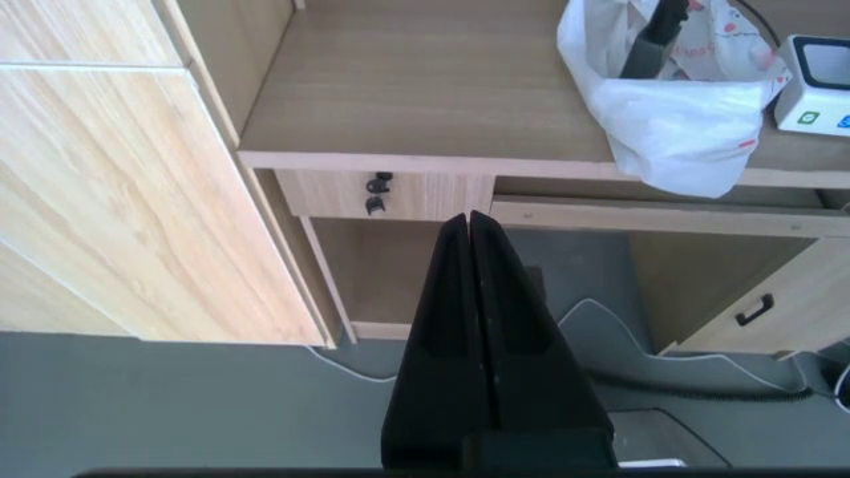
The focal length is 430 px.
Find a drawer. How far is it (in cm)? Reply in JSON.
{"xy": [429, 197], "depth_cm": 61.5}
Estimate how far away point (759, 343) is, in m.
1.01
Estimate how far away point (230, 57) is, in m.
0.52
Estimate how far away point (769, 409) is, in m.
1.06
